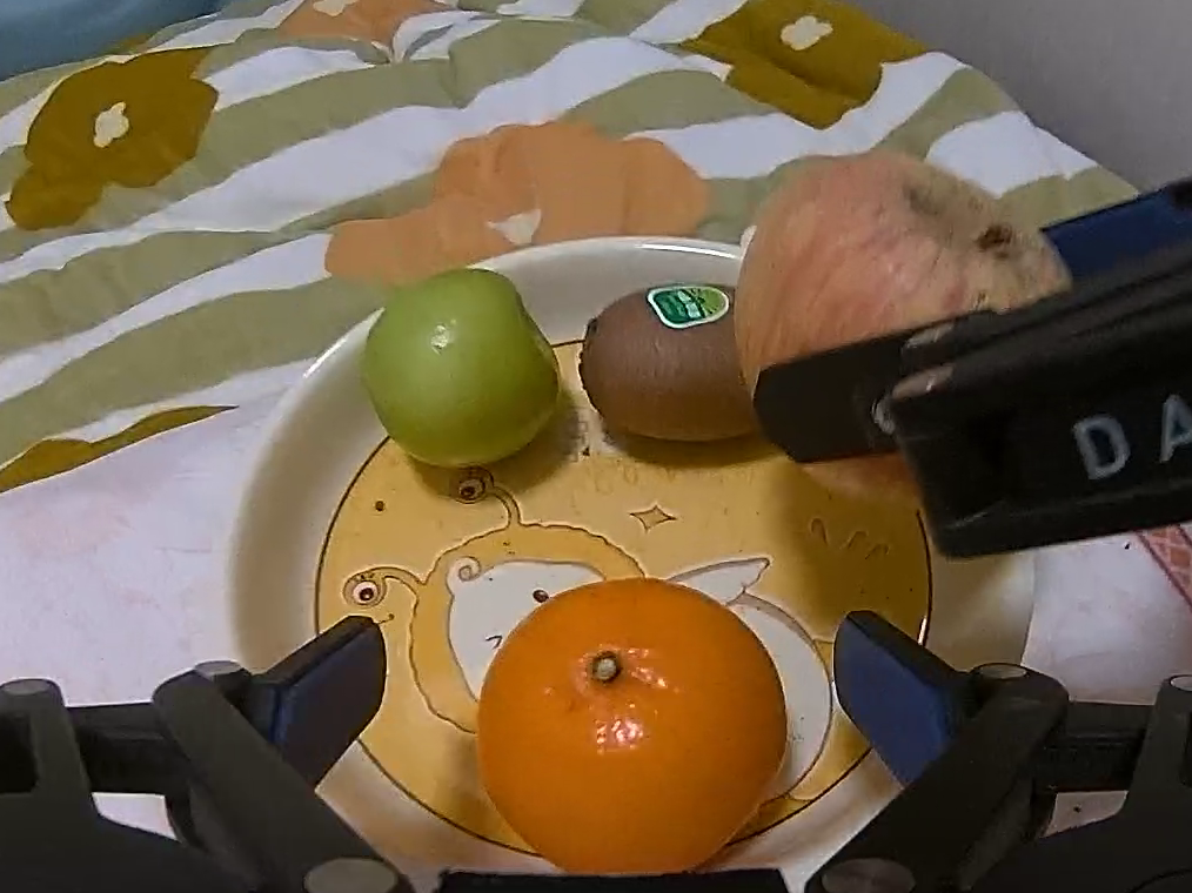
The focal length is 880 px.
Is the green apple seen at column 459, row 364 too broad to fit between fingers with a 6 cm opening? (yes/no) No
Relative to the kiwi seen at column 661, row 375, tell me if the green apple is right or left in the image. left
